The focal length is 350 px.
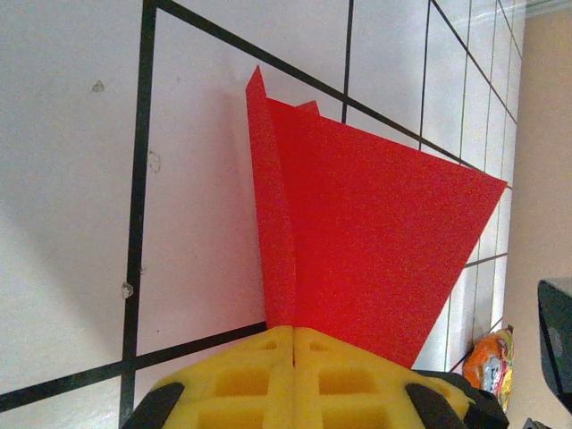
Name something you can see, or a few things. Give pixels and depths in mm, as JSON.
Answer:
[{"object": "paper plane", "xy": [375, 241], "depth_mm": 139}]

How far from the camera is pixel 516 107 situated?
527mm

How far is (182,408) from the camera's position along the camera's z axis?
2.23 inches

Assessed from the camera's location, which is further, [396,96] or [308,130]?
[396,96]

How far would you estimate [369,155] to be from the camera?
0.136 m

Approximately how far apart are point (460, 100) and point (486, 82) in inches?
3.95

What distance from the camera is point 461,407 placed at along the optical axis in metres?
0.146

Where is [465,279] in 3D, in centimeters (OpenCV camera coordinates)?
(18.5, 6.4, 35.9)

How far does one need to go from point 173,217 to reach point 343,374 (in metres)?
0.063

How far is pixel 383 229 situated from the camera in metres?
0.138

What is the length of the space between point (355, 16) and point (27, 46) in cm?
14.6

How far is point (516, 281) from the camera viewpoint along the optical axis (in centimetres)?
58.3

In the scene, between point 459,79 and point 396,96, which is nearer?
point 396,96

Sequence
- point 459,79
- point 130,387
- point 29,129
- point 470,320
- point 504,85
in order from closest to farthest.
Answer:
point 29,129 < point 130,387 < point 459,79 < point 470,320 < point 504,85

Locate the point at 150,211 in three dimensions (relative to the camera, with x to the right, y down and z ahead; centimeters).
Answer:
(-3.7, -0.1, 9.8)

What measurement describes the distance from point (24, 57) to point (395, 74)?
0.618 ft

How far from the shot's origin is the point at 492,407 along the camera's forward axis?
0.152 metres

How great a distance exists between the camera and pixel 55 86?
7.9 centimetres
